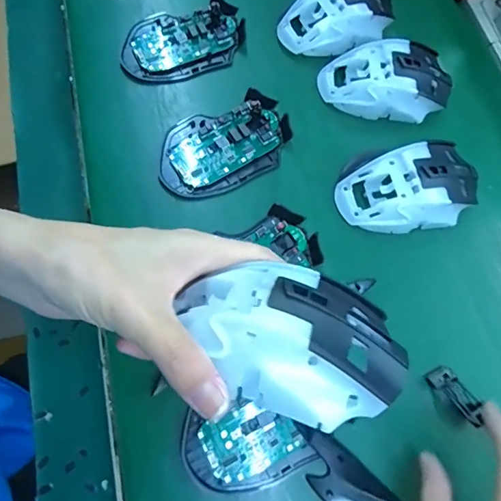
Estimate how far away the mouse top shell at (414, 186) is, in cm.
35.0
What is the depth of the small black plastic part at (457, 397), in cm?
30.6
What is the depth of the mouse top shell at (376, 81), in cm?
38.9
